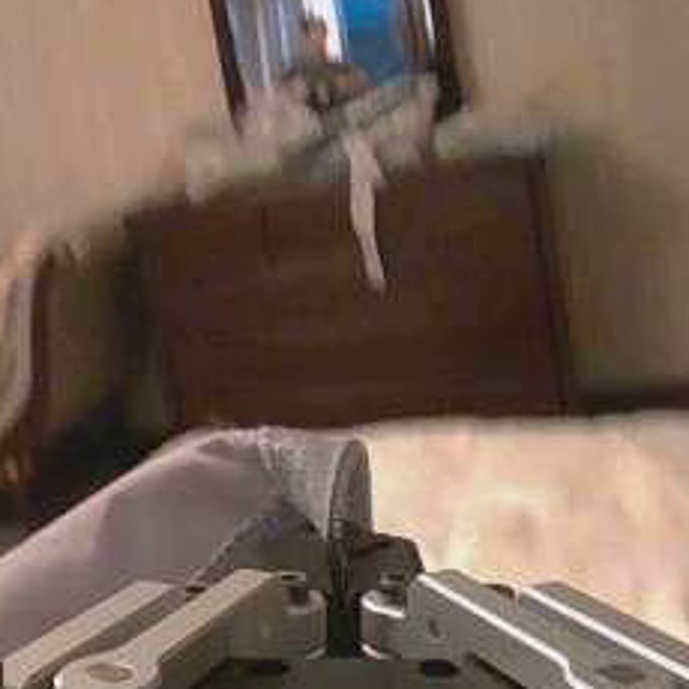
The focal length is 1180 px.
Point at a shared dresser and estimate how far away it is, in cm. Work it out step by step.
Pixel: (271, 322)
Edges: (154, 321), (557, 281)
Size in pixels = √((557 - 154)² + (321 - 281)²) = 405 px
Physical size ≈ 113.8 cm
Depth = focal length × physical size / size in pixels = 1180 × 113.8 / 405 = 331.6 cm
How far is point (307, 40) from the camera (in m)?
3.580
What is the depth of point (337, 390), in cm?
330.6
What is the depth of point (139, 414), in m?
4.021
